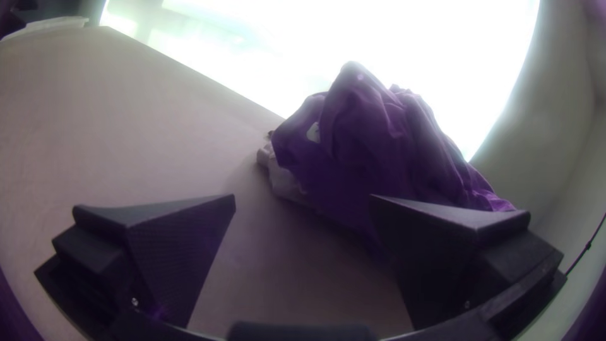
Can you tell how far the spot at x=415, y=236 is from the camera? Report lengths in millimetres.
64
Range to the spot at x=269, y=269? Report lengths in millimetres.
191
distance from camera to the spot at x=339, y=153? Report lengths in millimetres.
198
